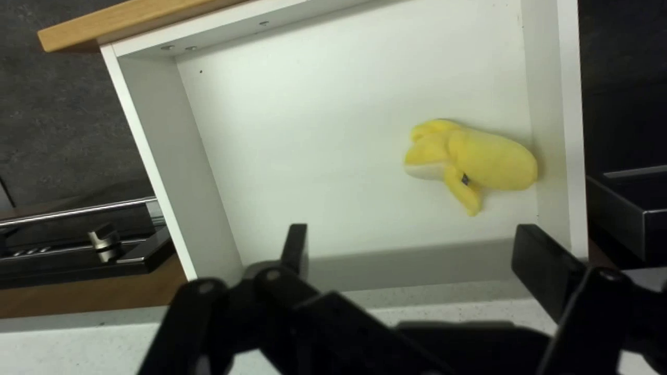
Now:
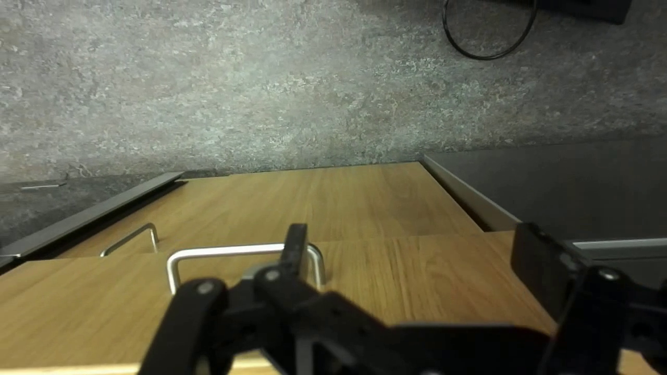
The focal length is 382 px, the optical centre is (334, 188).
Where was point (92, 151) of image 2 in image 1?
hidden
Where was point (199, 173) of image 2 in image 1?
hidden
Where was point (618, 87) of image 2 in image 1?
out of view
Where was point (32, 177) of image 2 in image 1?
hidden
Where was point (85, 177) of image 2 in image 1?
hidden
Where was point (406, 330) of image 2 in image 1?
on the gripper
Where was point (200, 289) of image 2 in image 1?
on the gripper
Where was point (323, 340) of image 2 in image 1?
on the gripper
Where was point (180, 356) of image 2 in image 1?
on the gripper
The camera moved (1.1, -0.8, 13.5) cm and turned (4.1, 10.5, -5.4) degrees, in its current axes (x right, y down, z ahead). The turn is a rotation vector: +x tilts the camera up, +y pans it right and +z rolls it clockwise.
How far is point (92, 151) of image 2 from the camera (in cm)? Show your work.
Same point in image 1: hidden, so can't triangulate
Depth ≈ 104.1 cm
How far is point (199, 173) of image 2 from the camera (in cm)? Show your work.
Same point in image 1: hidden, so can't triangulate
Depth ≈ 104.6 cm
